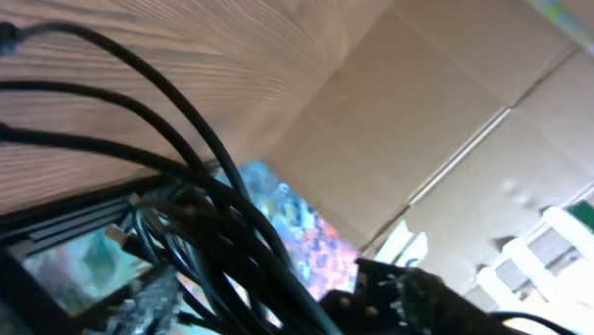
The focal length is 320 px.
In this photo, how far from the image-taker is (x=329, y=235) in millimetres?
1045

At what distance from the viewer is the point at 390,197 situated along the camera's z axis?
0.976 m

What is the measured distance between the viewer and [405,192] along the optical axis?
96.3cm

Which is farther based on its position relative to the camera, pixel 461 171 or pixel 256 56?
pixel 461 171

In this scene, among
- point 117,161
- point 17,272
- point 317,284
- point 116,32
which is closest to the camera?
point 116,32

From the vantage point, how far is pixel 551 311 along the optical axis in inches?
36.01

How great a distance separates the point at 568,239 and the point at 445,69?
0.579 m

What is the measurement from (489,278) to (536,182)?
309 millimetres

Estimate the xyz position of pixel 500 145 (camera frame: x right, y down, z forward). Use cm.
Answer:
(56.4, -6.1, 88.2)

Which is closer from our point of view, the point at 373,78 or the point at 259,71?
the point at 259,71

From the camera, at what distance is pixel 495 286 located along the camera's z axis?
942mm

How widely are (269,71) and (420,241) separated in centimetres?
73.0

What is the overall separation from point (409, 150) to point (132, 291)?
947 mm

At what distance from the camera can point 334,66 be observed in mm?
886

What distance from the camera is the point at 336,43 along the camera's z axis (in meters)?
0.737

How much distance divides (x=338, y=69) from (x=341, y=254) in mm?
586

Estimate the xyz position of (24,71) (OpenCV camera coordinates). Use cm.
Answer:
(-16.7, -5.9, 19.2)

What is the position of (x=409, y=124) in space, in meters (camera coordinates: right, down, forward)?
(0.327, -0.124, 0.929)

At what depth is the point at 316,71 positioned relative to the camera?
0.778 meters

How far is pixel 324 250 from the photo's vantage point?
41.59 inches

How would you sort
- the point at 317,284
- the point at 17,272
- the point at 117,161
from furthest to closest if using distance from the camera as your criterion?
1. the point at 317,284
2. the point at 117,161
3. the point at 17,272

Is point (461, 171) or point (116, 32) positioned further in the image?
point (461, 171)

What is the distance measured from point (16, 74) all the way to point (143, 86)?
0.356 feet
